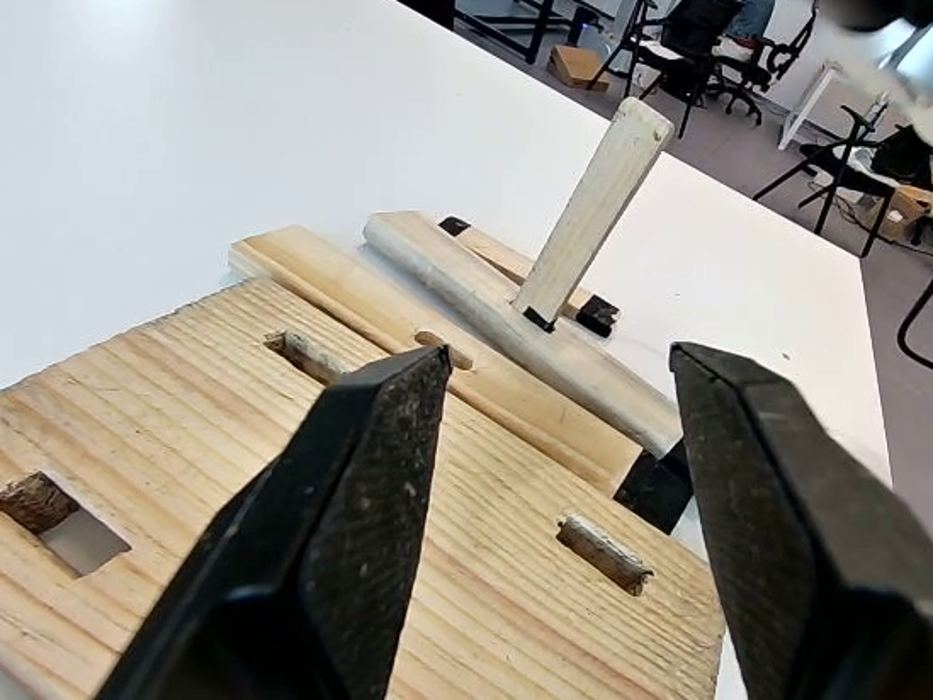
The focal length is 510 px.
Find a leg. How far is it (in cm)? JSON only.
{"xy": [582, 386], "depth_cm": 25.9}
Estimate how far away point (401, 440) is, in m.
0.08
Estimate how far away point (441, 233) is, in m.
0.31
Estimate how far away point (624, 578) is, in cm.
19.3
